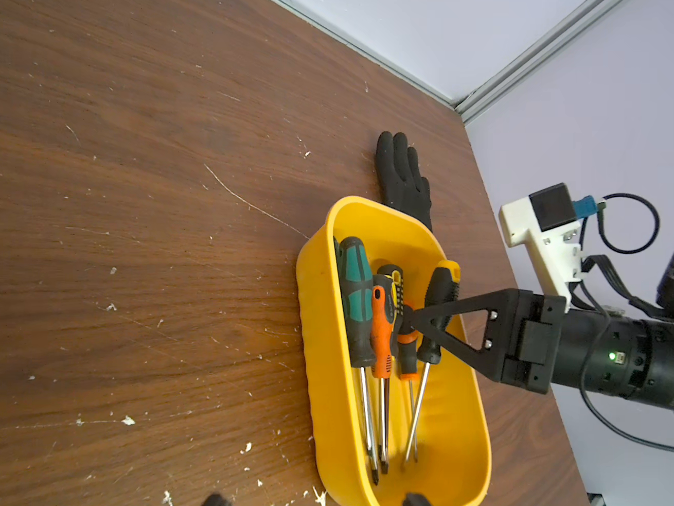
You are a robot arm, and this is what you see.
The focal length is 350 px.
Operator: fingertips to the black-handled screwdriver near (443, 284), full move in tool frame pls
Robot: right by 11.9 cm, down by 4.2 cm, forward by 22.6 cm
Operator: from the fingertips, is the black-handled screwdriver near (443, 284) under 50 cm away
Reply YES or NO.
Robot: YES
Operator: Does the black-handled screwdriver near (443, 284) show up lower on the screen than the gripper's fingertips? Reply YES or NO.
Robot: NO
